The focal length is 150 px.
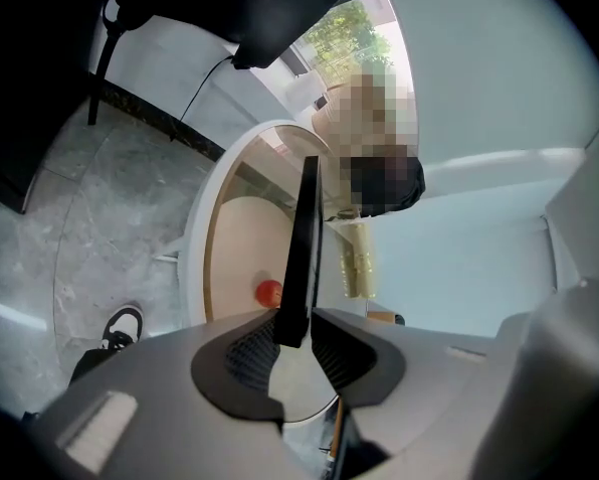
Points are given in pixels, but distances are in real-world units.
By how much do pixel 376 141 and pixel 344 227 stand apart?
0.364 m

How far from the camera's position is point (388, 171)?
51.9cm

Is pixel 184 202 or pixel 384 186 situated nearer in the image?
pixel 184 202

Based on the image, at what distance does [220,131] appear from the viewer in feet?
1.200

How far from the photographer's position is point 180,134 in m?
0.332

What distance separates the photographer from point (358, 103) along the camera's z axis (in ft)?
1.098

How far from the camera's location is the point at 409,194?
520 millimetres

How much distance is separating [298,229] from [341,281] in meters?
0.367

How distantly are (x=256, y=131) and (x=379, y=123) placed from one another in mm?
459

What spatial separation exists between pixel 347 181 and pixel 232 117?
1.286 ft

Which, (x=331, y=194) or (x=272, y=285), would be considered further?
(x=331, y=194)

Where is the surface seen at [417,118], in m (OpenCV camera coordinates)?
(0.491, -0.509, 0.425)

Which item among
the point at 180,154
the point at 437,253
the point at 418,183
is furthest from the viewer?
the point at 437,253

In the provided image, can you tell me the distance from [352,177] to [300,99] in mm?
394

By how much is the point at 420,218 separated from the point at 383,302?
1095 millimetres

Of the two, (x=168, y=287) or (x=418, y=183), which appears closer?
(x=168, y=287)

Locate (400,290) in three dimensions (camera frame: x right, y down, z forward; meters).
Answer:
(1.152, 0.582, 1.495)

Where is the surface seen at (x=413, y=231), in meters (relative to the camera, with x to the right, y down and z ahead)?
(1.108, -0.075, 1.261)

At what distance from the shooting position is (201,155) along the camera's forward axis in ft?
1.382

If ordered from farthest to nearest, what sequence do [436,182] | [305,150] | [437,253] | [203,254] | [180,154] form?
[437,253]
[436,182]
[180,154]
[305,150]
[203,254]

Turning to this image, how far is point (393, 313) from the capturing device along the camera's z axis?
140.5cm

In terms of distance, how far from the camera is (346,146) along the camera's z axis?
0.485m

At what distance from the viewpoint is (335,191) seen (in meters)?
0.492
